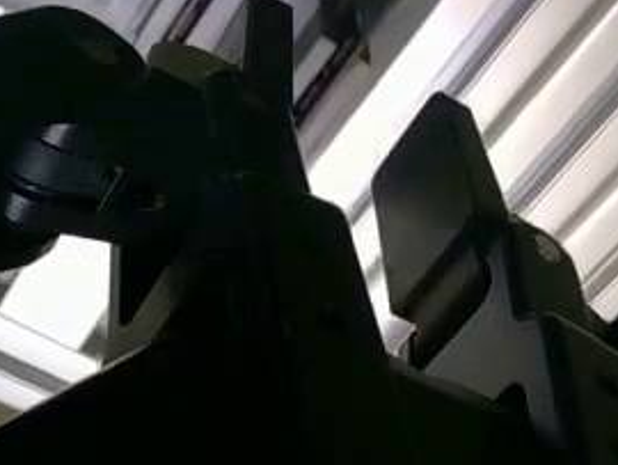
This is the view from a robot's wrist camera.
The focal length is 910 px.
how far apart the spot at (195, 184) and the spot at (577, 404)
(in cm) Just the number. 4.7
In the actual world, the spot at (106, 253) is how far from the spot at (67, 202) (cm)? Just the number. 19.1
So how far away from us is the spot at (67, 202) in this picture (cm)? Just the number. 9.8
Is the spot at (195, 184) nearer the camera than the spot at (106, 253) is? Yes
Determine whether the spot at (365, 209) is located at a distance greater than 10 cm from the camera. Yes
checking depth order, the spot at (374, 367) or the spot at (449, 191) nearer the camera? spot at (374, 367)
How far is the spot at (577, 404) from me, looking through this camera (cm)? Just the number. 8.7
